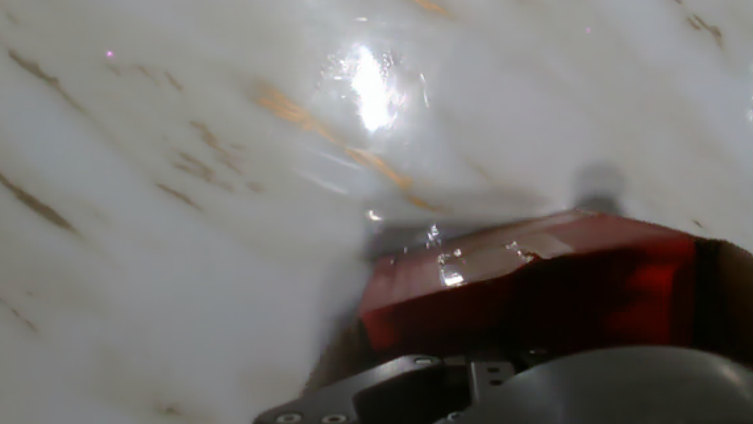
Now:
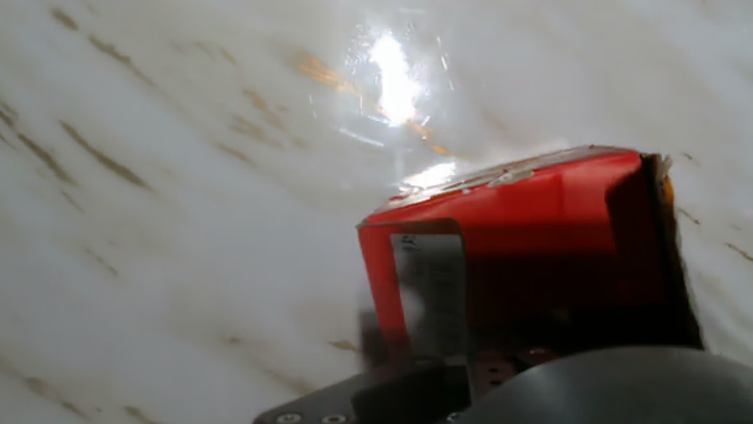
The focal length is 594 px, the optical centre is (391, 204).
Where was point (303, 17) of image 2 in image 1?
[265, 42]
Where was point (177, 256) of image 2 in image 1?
[104, 311]
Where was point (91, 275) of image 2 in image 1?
[3, 329]
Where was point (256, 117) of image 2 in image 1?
[205, 155]
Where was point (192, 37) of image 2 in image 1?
[133, 58]
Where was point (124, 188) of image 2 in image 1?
[45, 230]
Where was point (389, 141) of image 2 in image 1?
[356, 188]
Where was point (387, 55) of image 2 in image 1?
[367, 93]
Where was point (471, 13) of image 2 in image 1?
[460, 49]
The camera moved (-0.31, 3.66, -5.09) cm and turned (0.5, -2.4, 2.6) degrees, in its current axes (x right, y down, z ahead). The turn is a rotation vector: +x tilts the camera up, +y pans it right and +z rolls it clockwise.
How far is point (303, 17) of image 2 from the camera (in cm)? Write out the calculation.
Same point in image 1: (265, 42)
Lens distortion: small
Without the rotation = (265, 42) rotated by (-0.5, 2.4, -2.6) degrees = (284, 54)
Disparity in y = 54 - 17 = 37 px
Pixels from centre = 54 - 204 = -150 px
Depth = (focal length × move down - pixels from centre × move ahead) / disparity = (594 × 3.66 - (-150) × (-5.09)) / 37 = (2174.04 - 763.5) / 37 = 1410.54 / 37 = 38.1 cm
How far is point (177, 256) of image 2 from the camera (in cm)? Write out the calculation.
Same point in image 1: (104, 311)
Lens distortion: small
Without the rotation = (104, 311) rotated by (-0.5, 2.4, -2.6) degrees = (139, 326)
Disparity in y = 326 - 256 = 70 px
Pixels from centre = 326 - 204 = 122 px
Depth = (focal length × move down - pixels from centre × move ahead) / disparity = (594 × 3.66 - 122 × (-5.09)) / 70 = (2174.04 - (-620.98)) / 70 = 2795.02 / 70 = 39.9 cm
